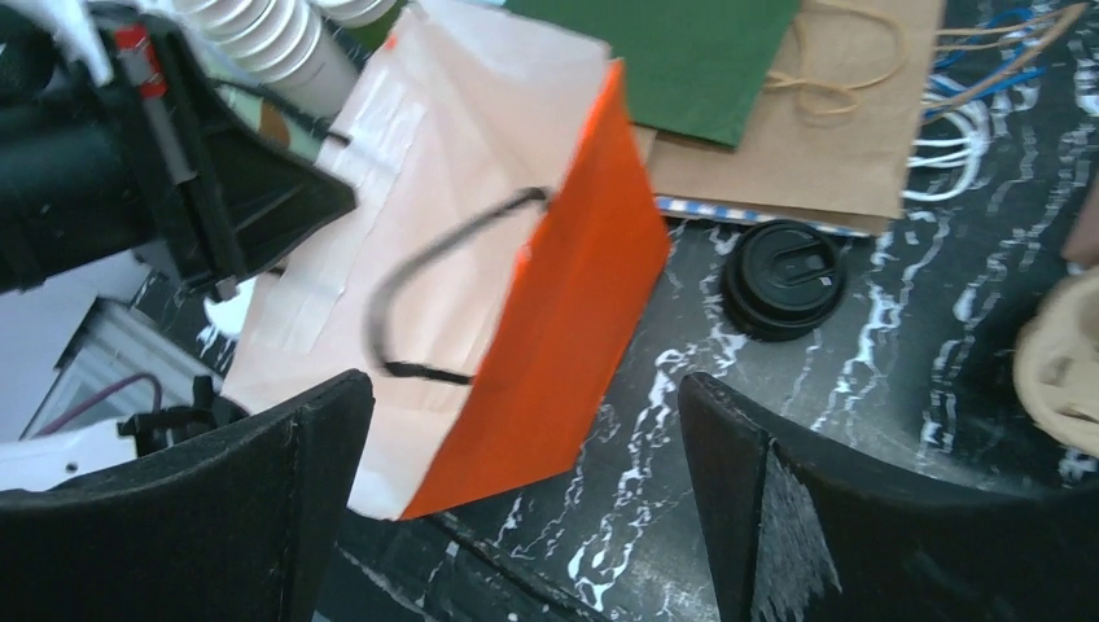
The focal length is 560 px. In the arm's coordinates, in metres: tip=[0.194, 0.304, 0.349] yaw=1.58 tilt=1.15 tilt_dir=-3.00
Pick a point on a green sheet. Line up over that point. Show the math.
Green sheet: pixel (696, 46)
Spot straight below the gripper: (653, 438)
Offset right in the image ≈ 0.059 m
Offset up in the image ≈ 0.321 m
Image right, in the arm's axes = (cos(yaw), sin(yaw)) = (cos(1.58), sin(1.58)) = (-0.009, 1.000)
Image up, in the arm's axes = (-sin(yaw), cos(yaw)) = (-1.000, -0.009)
Move = offset right × image right + offset up × image up = 0.059 × (-0.009, 1.000) + 0.321 × (-1.000, -0.009) = (-0.322, 0.056) m
New position = tip + move = (0.194, 0.304) + (-0.322, 0.056) = (-0.128, 0.360) m
Length of the move = √((-0.322)² + 0.056²) = 0.327 m
Lined up already (within 0.02 m)? 0.327 ≥ 0.02, so no
